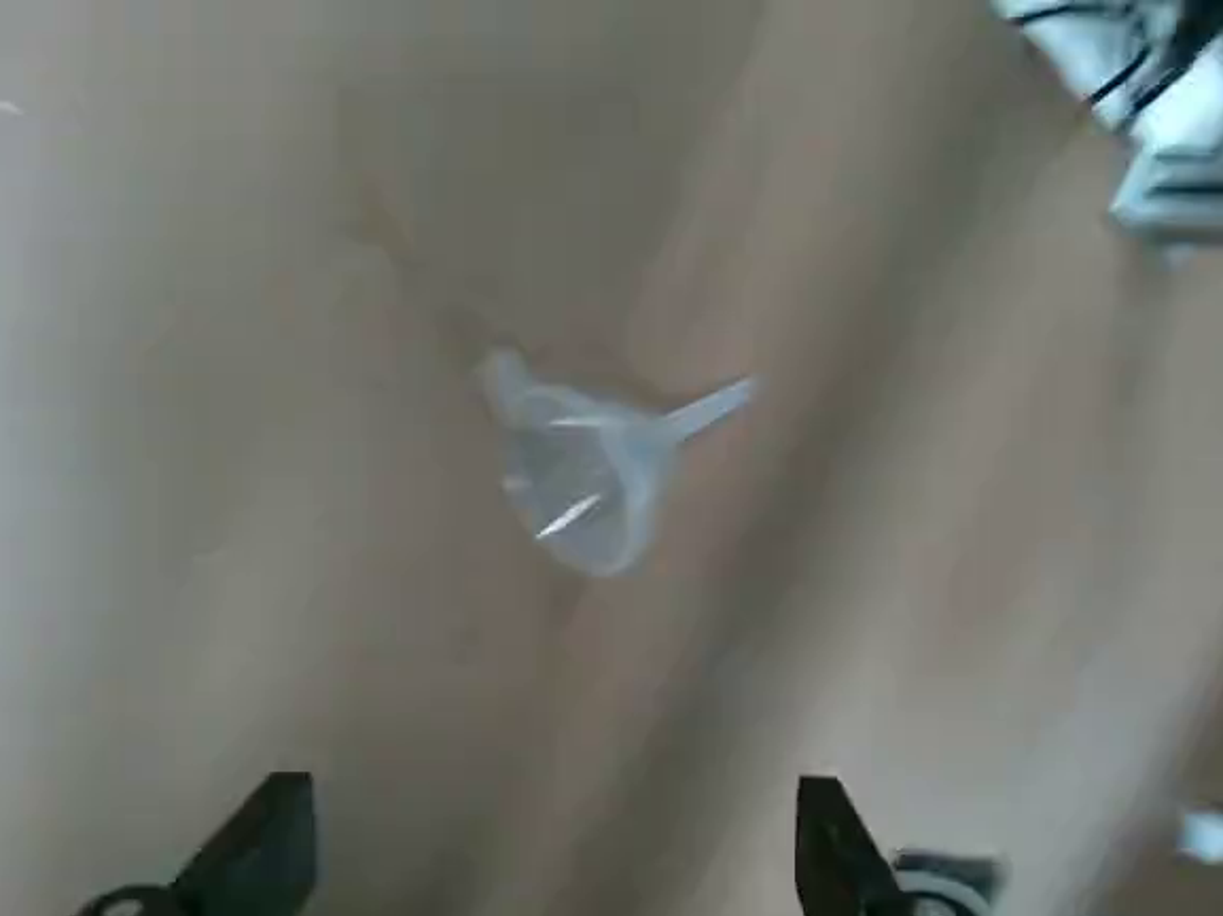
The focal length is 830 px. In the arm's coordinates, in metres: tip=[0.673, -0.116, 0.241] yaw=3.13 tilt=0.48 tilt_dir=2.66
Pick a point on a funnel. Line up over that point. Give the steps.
Funnel: pixel (588, 461)
Going straight down, the gripper lands at: (366, 474)
Gap right in the image ≈ 0.107 m
Gap up in the image ≈ -0.006 m
Image right, in the arm's axes = (cos(yaw), sin(yaw)) = (cos(3.13), sin(3.13)) = (-1.000, 0.012)
Image up, in the arm's axes = (-sin(yaw), cos(yaw)) = (-0.012, -1.000)
Move = gap right * image right + gap up * image up = 0.107 * (-1.000, 0.012) + (-0.006) * (-0.012, -1.000) = (-0.107, 0.007) m
New position = tip + move = (0.673, -0.116) + (-0.107, 0.007) = (0.566, -0.109) m
Length of the move = sqrt((-0.107)^2 + 0.007^2) = 0.107 m
Lined up to begin with (within 0.02 m)? 0.107 >= 0.02, so no
